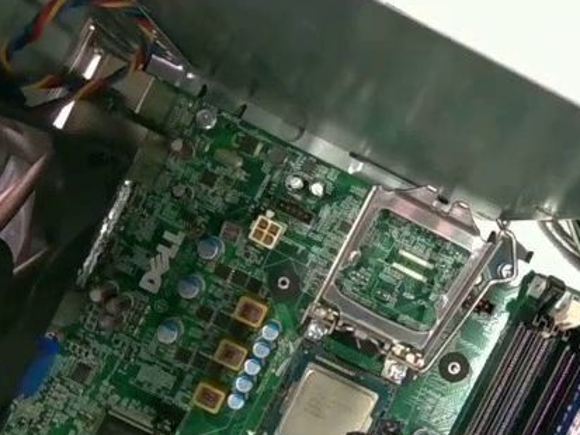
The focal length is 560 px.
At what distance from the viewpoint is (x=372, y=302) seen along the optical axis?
215mm

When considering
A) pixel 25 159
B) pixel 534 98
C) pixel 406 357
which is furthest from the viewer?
pixel 406 357

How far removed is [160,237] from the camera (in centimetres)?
22.2

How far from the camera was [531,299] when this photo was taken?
0.211 meters

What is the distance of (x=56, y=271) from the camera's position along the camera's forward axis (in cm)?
17.0

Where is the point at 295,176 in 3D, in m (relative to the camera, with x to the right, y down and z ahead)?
(0.002, -0.015, 0.209)

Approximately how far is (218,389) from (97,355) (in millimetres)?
51

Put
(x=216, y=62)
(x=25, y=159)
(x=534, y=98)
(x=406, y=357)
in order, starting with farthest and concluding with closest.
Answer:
(x=406, y=357) > (x=216, y=62) > (x=25, y=159) > (x=534, y=98)

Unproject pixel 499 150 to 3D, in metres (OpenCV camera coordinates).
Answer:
(0.045, -0.014, 0.117)

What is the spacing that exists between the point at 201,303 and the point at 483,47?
167 mm

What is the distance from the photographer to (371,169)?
222mm

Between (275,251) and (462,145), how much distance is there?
105mm

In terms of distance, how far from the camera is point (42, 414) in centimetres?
22.2

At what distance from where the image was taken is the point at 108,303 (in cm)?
21.9

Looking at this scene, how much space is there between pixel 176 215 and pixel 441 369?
12.0cm

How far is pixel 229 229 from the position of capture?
0.703 ft

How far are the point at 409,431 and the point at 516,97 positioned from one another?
0.165 m

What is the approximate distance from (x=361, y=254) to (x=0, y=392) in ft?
0.419

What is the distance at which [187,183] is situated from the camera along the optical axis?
0.222 meters

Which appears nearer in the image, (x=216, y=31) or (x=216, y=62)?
(x=216, y=31)

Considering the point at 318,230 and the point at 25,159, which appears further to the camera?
the point at 318,230

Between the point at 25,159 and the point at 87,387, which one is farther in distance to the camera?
the point at 87,387

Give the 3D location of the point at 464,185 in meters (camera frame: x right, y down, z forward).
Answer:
(0.056, -0.010, 0.175)
